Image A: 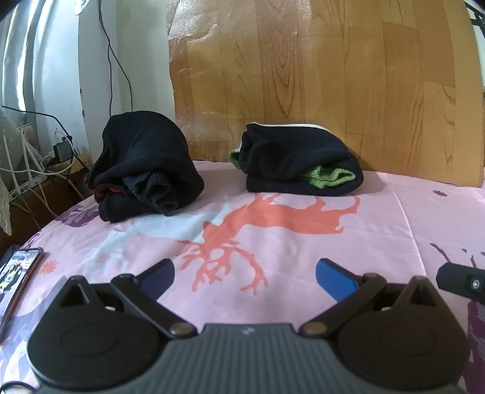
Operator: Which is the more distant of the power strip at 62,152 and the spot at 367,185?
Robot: the power strip at 62,152
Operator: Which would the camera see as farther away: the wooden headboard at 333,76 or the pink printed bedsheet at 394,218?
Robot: the wooden headboard
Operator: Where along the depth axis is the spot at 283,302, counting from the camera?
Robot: roughly 158 millimeters
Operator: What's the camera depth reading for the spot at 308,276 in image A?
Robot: roughly 182 millimeters
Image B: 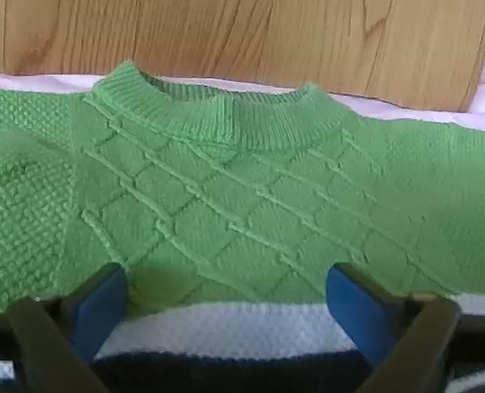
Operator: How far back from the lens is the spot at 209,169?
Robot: roughly 227 millimeters
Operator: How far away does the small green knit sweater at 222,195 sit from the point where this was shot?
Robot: roughly 213 millimeters
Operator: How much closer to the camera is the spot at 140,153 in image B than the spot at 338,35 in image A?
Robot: 107 millimeters
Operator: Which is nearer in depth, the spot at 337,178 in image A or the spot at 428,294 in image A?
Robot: the spot at 428,294 in image A
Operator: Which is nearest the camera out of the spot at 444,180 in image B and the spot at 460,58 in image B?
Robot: the spot at 444,180 in image B
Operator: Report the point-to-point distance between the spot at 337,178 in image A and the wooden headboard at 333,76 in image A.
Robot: roughly 245 millimeters
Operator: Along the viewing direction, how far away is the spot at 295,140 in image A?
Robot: roughly 333 millimeters
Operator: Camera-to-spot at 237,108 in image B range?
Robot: roughly 256 millimeters
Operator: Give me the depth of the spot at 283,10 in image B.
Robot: roughly 312 millimeters
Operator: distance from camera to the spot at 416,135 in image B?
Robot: roughly 296 millimeters
